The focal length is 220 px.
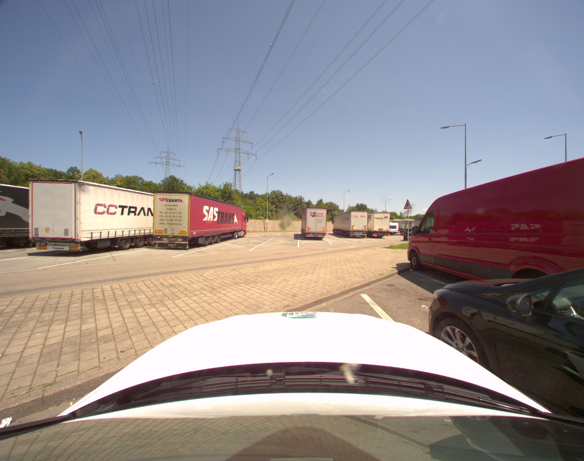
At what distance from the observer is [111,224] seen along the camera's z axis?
1347 centimetres

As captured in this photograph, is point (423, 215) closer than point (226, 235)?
Yes

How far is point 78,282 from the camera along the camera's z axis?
6.27 m

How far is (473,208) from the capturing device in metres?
5.15

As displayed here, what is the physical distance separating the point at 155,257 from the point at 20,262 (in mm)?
5375

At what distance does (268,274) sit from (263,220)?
42452 millimetres

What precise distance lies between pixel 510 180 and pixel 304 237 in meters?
27.8

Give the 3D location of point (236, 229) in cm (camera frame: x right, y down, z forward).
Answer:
(-710, 2, 2606)

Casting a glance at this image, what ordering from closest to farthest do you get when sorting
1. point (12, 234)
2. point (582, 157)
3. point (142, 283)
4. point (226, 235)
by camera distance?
point (582, 157)
point (142, 283)
point (12, 234)
point (226, 235)

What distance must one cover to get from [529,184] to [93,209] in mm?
17621

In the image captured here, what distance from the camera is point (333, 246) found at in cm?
1875

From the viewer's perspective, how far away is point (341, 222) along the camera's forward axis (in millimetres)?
39066

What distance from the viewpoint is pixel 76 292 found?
4.73 m

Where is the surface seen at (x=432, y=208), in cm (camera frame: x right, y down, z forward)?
(437, -66, 702)

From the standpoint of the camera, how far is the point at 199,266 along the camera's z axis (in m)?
8.76

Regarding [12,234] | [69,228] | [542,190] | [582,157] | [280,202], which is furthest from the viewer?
[280,202]

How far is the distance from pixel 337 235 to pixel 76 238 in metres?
33.3

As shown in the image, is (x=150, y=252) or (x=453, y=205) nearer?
(x=453, y=205)

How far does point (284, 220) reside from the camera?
5472 centimetres

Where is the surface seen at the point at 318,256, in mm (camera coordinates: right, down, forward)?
(1133, 1314, 10841)

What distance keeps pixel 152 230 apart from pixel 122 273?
8.34 m

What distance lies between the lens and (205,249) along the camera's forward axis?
1569 centimetres

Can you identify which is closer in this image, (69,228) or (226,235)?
(69,228)
